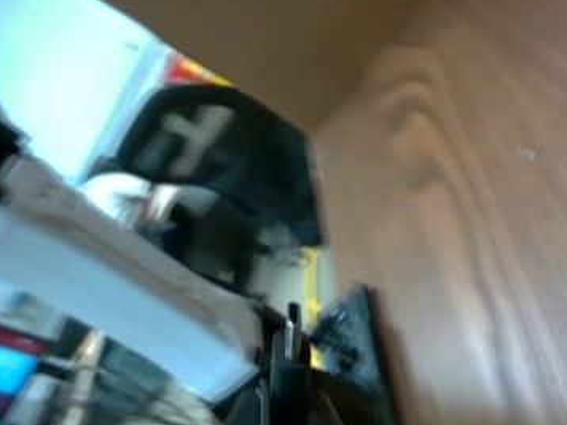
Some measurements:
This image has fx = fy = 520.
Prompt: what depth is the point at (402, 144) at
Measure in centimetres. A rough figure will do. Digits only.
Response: 62

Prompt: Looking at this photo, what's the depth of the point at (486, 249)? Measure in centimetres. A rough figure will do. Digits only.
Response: 43

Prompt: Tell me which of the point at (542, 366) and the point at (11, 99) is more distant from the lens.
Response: point at (11, 99)

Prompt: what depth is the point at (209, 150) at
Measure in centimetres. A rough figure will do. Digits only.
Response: 184

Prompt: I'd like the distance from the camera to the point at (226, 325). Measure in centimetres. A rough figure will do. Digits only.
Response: 35

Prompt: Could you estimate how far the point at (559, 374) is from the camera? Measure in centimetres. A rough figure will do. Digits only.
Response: 33

